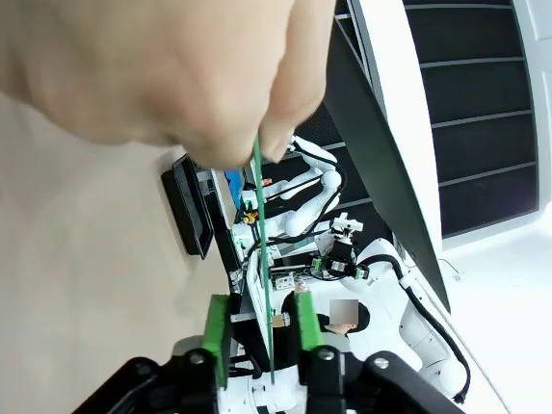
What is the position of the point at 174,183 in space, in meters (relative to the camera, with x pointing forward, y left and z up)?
(0.602, 0.179, 0.043)

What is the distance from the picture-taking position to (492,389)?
7.955 feet

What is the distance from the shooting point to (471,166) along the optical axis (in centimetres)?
469.3

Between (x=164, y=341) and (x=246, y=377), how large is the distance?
0.464 meters

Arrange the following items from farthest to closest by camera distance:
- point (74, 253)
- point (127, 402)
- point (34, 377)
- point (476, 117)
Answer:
point (476, 117), point (74, 253), point (34, 377), point (127, 402)

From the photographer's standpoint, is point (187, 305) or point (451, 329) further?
point (451, 329)

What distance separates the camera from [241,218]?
2.088 metres

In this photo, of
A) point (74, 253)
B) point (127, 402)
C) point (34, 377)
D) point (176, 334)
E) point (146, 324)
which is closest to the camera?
point (127, 402)

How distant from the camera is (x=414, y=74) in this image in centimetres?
403.1

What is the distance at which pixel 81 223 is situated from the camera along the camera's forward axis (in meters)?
0.318

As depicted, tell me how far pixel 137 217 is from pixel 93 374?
9.44 inches

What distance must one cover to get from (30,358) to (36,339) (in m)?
0.018

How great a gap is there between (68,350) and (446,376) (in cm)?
83.4

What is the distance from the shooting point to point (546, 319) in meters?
2.888

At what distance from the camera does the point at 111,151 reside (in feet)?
1.375

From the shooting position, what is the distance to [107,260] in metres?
0.353

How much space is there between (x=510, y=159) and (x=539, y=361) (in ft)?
11.052

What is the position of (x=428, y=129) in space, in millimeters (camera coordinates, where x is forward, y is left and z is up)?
(4246, -2011, 1032)

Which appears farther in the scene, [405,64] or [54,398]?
[405,64]

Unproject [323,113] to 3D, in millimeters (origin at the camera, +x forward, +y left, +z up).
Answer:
(4514, -631, 1252)

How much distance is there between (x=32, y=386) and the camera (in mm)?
185

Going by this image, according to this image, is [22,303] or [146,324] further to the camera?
[146,324]

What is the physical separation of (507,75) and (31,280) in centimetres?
590.0
